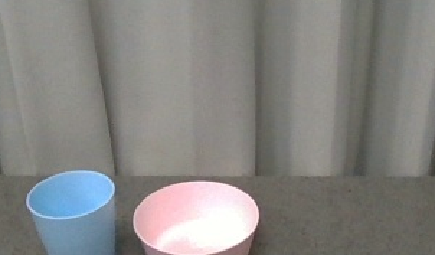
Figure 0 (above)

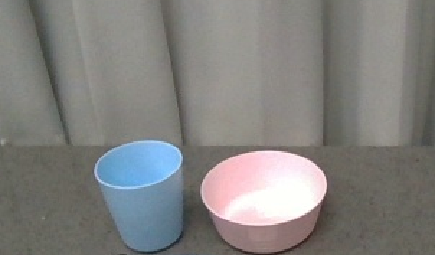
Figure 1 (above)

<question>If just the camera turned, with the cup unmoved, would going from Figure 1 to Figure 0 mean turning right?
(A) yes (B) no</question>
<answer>(A)</answer>
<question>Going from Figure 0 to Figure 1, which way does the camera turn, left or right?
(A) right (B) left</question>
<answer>(B)</answer>
